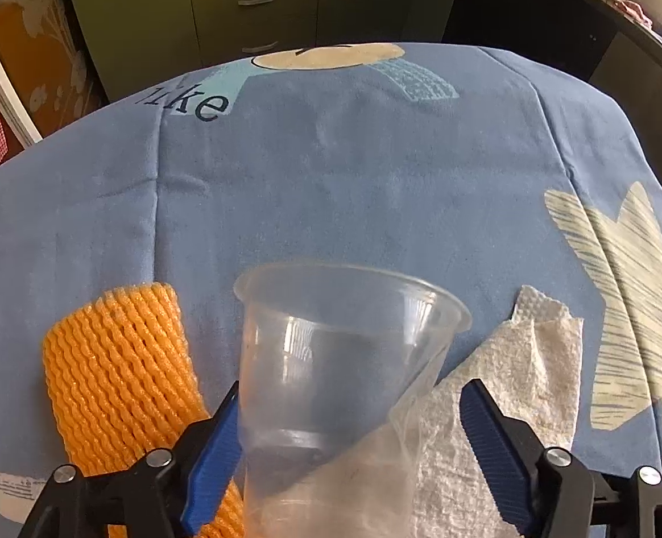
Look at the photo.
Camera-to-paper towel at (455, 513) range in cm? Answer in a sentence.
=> Along the camera's viewing axis, the paper towel at (455, 513) is 10.4 centimetres out.
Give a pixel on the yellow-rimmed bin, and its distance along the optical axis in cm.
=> I can't tell, because I don't see any yellow-rimmed bin.
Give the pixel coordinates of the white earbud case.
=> No white earbud case in view, so I can't say.
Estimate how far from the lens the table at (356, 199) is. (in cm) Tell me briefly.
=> The table at (356, 199) sits 17.3 centimetres from the camera.
